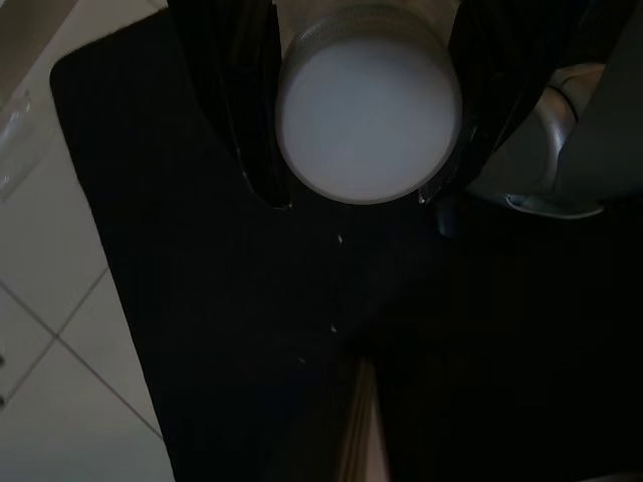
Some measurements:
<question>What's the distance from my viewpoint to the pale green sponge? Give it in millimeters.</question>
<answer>No pale green sponge in view</answer>
<question>Where in the image can you see a white round container?</question>
<answer>[368, 115]</answer>
